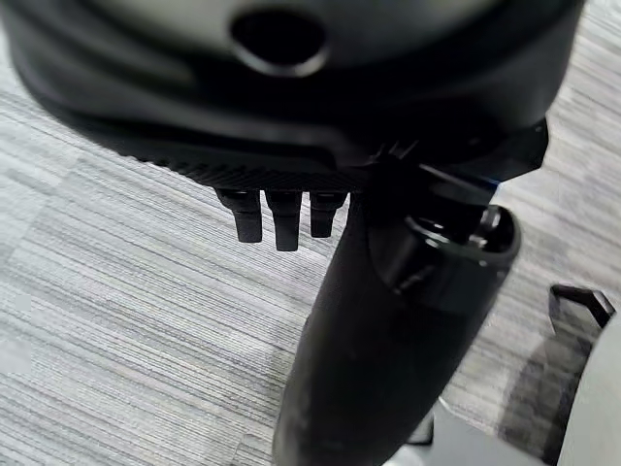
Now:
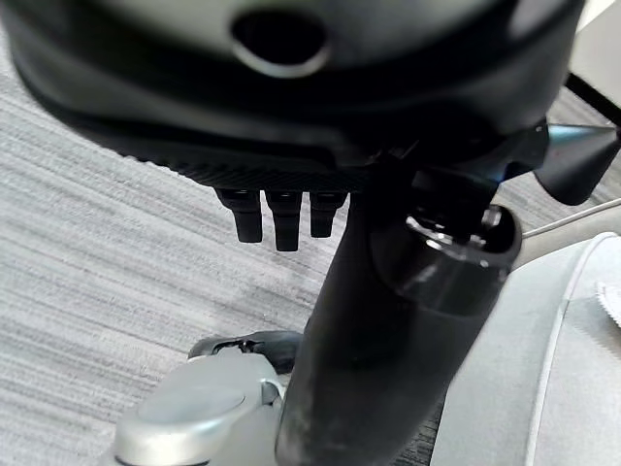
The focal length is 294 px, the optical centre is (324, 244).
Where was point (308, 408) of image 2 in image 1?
on the gripper
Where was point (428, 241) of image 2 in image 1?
moved
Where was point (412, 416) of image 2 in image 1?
on the gripper
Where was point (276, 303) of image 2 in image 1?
hidden
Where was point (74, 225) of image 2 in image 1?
[197, 242]
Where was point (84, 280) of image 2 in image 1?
[206, 289]
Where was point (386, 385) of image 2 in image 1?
on the gripper
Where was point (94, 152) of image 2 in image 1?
hidden
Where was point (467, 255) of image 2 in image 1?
on the gripper
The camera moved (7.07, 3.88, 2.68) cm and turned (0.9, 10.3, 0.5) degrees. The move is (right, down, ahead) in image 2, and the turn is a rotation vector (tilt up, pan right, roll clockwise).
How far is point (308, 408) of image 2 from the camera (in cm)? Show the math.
In image 1: it moves with the camera, so can't triangulate
Depth by eye ≈ 11.1 cm
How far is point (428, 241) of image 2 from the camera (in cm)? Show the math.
In image 1: it moved, so can't triangulate
Depth by eye ≈ 6.8 cm
